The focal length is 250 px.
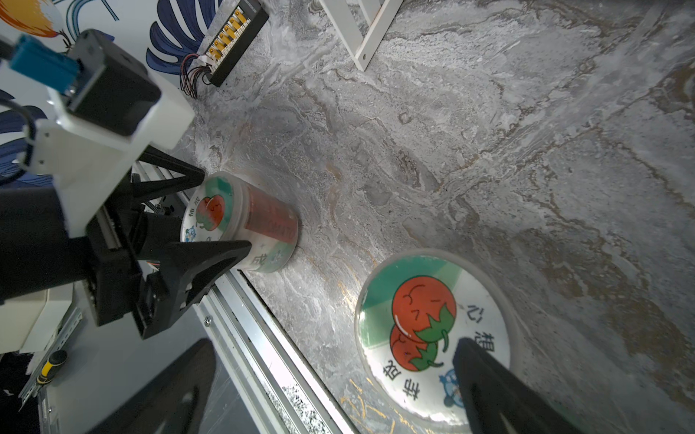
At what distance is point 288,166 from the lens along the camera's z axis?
0.31 metres

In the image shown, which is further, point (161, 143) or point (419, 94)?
point (419, 94)

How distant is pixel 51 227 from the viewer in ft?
0.42

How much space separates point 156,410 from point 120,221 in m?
0.14

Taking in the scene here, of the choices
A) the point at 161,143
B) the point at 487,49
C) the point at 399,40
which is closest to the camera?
the point at 161,143

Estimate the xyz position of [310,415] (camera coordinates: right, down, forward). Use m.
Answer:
(-0.037, 0.179, 0.243)

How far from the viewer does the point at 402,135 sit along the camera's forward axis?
0.25 meters

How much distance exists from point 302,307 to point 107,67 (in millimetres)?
232

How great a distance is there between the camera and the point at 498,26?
23.2 centimetres

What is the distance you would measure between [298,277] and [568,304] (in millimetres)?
231

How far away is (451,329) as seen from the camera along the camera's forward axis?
13.0 centimetres

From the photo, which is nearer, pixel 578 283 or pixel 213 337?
pixel 578 283

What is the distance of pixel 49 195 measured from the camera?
0.13 meters

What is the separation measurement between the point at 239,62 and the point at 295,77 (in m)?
0.14

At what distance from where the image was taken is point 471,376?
88 mm

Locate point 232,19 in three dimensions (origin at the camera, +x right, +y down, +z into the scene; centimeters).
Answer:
(-18.8, -30.2, 39.3)

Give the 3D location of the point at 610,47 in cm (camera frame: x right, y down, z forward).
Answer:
(19.9, -12.0, 19.5)

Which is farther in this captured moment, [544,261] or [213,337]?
[213,337]

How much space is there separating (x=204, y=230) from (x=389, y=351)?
6.91 inches

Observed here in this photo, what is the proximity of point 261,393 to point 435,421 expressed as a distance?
0.22m

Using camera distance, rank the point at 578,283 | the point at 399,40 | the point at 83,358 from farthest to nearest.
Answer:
the point at 83,358
the point at 399,40
the point at 578,283

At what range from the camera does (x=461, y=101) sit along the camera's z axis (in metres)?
0.23

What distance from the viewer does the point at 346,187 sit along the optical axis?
0.27 meters
